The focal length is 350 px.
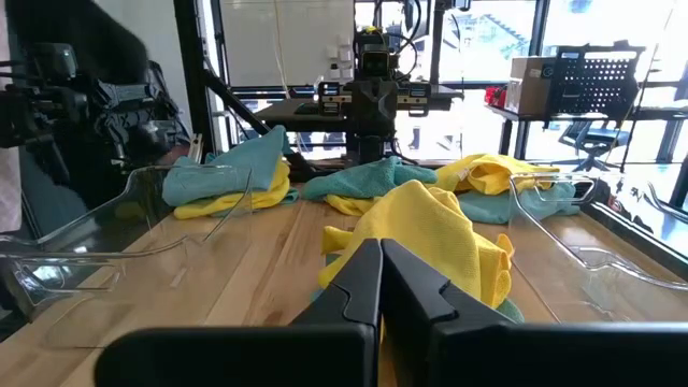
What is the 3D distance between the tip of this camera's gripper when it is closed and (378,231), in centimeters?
24.4

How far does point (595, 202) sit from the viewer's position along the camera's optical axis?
1.953 ft

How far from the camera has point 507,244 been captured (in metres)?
0.38

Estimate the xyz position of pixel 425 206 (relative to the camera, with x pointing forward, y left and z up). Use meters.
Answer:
(0.344, -0.074, -0.012)

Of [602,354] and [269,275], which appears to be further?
[269,275]

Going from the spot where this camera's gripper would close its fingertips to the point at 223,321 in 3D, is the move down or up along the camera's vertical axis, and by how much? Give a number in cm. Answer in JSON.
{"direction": "down", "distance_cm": 11.2}

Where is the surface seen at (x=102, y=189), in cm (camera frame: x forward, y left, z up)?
(81.5, 58.3, 1.2)

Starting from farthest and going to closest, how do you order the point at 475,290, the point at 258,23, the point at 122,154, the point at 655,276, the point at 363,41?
the point at 258,23
the point at 122,154
the point at 363,41
the point at 655,276
the point at 475,290

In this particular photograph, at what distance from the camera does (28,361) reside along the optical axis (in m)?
0.31

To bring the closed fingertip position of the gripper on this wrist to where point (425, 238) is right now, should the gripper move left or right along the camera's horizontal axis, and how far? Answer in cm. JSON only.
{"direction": "right", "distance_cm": 6.0}

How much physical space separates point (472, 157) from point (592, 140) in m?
2.32

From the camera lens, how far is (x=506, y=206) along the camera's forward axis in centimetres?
58.5

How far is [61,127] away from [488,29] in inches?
122.78

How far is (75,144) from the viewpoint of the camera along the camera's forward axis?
0.77 metres

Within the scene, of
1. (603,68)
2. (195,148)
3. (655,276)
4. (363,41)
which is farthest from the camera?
(603,68)

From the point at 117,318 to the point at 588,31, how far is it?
12.020ft

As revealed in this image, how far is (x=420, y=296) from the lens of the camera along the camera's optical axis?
6.9 centimetres

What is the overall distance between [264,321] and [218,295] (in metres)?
0.07

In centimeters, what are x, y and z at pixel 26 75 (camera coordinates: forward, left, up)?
(64.7, 60.6, 22.2)

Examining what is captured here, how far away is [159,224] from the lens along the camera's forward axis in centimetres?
57.5

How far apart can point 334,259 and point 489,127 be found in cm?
280.0

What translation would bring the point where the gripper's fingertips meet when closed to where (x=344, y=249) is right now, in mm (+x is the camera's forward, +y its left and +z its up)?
(270, 17, -41)

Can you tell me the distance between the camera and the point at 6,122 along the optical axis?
1.810 feet

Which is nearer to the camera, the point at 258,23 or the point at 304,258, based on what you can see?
the point at 304,258

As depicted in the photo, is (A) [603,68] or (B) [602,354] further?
(A) [603,68]

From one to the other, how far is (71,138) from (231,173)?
44.9cm

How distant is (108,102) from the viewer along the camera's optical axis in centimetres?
76.3
